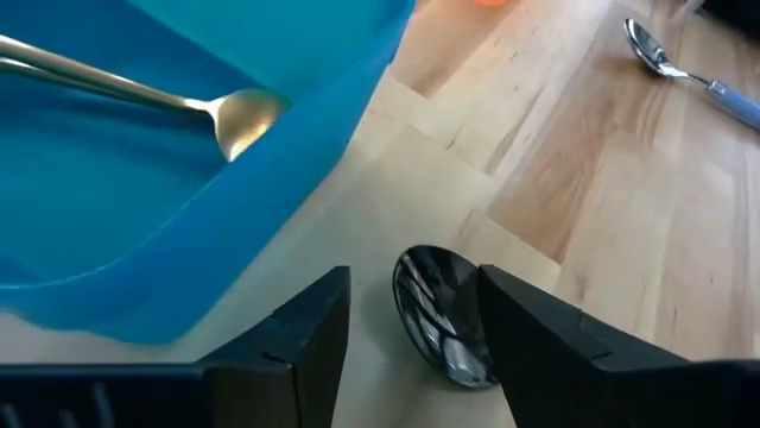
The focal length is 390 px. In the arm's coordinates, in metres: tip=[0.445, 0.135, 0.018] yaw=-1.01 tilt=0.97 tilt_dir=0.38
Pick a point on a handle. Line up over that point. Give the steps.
Handle: at (740, 100)
Spot straight below the gripper: (400, 307)
Error right in the image ≈ 0.247 m
Error up in the image ≈ 0.169 m
Image right, in the arm's axes = (cos(yaw), sin(yaw)) = (cos(-1.01), sin(-1.01)) = (0.532, -0.847)
Image up, in the arm's axes = (-sin(yaw), cos(yaw)) = (0.847, 0.532)
Move = error right · image right + error up · image up = 0.247 · (0.532, -0.847) + 0.169 · (0.847, 0.532) = (0.275, -0.119) m
Goal = tip + move = (0.445, 0.135) + (0.275, -0.119) = (0.720, 0.016) m
Length of the move = √(0.275² + (-0.119)²) = 0.300 m
Already lined up (within 0.02 m)? 0.300 ≥ 0.02, so no
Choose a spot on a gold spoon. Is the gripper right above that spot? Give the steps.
Gold spoon: at (244, 112)
Spot straight below the gripper: (400, 307)
Error right in the image ≈ -0.061 m
Error up in the image ≈ 0.068 m
Image right, in the arm's axes = (cos(yaw), sin(yaw)) = (cos(-1.01), sin(-1.01)) = (0.532, -0.847)
Image up, in the arm's axes = (-sin(yaw), cos(yaw)) = (0.847, 0.532)
Move = error right · image right + error up · image up = -0.061 · (0.532, -0.847) + 0.068 · (0.847, 0.532) = (0.025, 0.088) m
Goal = tip + move = (0.445, 0.135) + (0.025, 0.088) = (0.470, 0.223) m
Length of the move = √(0.025² + 0.088²) = 0.091 m
Lined up (within 0.02 m)? 0.091 ≥ 0.02, so no
